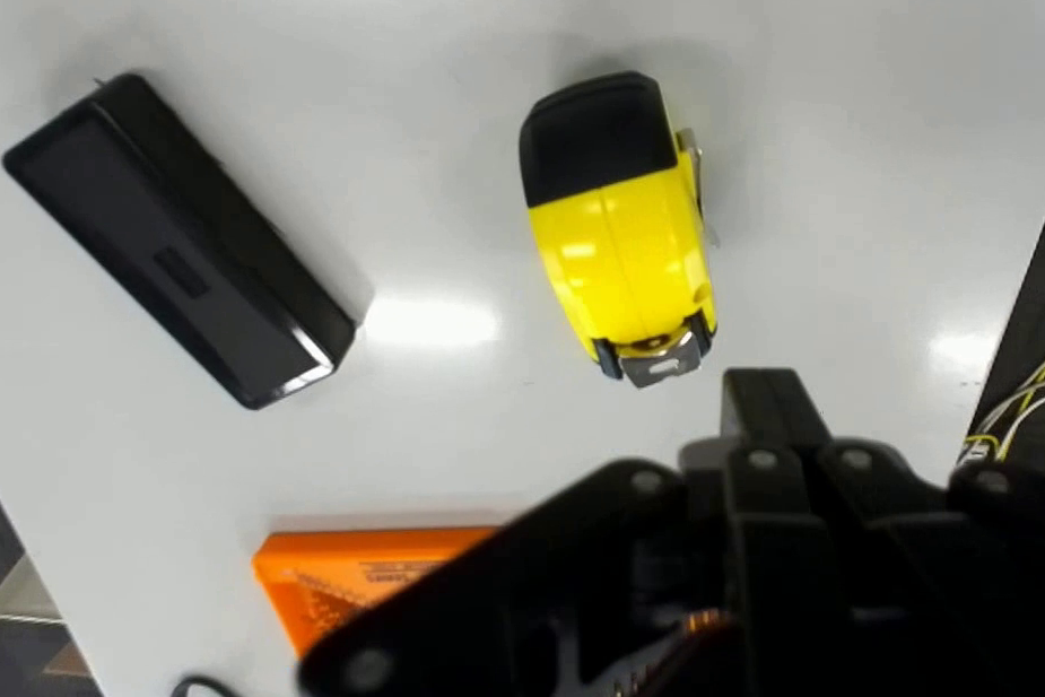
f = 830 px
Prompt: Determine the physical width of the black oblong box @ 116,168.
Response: 2.1 inches.

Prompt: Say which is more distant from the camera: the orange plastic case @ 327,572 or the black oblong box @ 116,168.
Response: The orange plastic case.

